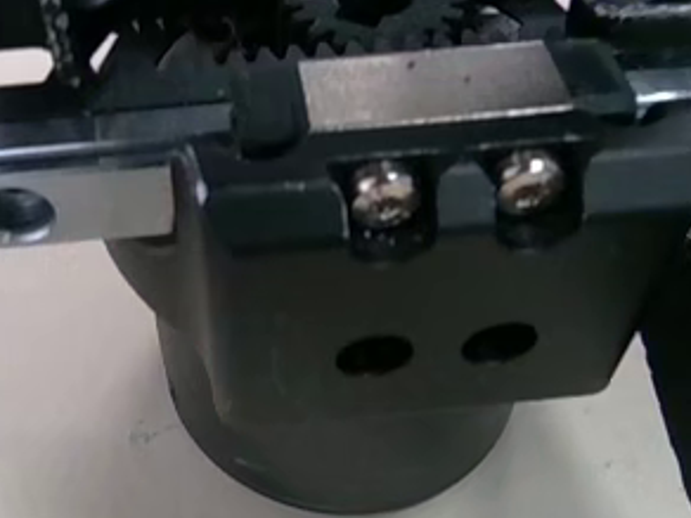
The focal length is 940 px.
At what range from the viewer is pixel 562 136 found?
0.07 m

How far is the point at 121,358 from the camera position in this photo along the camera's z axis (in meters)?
0.12

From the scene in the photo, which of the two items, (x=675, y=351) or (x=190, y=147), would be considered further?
(x=675, y=351)

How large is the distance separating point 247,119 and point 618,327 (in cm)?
3.5

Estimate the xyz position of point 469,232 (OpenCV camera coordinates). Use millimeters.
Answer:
(9, -2, 68)

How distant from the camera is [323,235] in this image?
6.6 centimetres

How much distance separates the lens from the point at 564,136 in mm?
66

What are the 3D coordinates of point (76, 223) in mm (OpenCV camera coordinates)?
(-21, -3, 71)

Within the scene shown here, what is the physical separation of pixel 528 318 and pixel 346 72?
0.03 m

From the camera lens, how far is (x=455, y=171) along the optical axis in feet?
0.22

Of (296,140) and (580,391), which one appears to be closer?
(296,140)

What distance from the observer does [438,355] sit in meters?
0.08

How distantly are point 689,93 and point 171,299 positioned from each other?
0.04 m

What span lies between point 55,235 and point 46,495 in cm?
5.2

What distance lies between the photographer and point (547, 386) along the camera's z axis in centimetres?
8.4

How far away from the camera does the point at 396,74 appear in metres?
0.07

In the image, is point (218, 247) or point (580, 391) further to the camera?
point (580, 391)

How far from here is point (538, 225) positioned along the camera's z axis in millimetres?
71

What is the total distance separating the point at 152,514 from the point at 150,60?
0.06 metres

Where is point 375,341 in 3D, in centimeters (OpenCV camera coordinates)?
(0.2, 0.7, 7.8)
